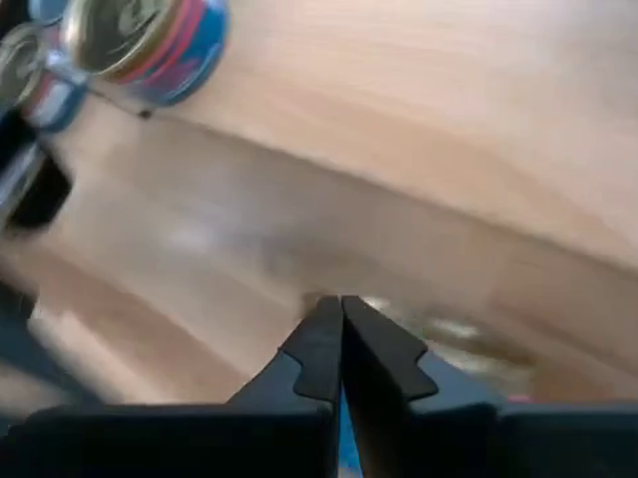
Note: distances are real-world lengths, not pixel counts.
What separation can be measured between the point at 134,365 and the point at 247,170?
150mm

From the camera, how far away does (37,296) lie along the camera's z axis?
346 millimetres

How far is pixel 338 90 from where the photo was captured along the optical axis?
197mm

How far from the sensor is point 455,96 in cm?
17.1

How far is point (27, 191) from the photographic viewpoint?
0.175 metres

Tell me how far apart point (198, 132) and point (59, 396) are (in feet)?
0.701

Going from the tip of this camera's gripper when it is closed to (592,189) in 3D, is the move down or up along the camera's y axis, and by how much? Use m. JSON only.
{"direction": "up", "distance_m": 0.035}

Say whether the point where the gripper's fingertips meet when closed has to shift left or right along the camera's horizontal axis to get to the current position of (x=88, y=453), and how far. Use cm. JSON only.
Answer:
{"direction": "left", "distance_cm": 2.5}

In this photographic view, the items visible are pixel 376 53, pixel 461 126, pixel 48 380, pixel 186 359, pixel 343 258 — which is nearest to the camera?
pixel 48 380

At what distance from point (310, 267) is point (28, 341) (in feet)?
0.456

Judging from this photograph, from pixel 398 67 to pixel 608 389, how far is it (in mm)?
153

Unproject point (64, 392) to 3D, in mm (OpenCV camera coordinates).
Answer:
(-76, 46, 124)

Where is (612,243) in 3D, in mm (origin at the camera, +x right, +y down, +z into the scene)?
(92, 1, 138)

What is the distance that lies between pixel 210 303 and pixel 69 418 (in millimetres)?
235

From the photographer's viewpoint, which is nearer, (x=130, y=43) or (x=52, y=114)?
(x=130, y=43)

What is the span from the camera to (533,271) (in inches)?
7.37

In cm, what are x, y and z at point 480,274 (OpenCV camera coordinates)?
(7.3, 1.6, 19.6)

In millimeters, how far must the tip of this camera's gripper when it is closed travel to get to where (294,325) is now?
128

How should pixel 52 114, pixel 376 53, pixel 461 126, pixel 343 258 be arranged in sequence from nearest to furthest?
pixel 461 126
pixel 376 53
pixel 343 258
pixel 52 114

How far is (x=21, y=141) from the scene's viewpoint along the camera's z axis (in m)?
0.165

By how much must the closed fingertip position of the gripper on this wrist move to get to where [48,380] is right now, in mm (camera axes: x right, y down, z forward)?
(-87, 24, 15)

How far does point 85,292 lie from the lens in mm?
318

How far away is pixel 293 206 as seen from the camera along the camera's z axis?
250 millimetres

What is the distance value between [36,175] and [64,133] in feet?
0.777

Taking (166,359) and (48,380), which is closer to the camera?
(48,380)

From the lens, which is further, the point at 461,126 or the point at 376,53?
the point at 376,53

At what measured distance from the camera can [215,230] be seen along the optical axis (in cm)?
27.2
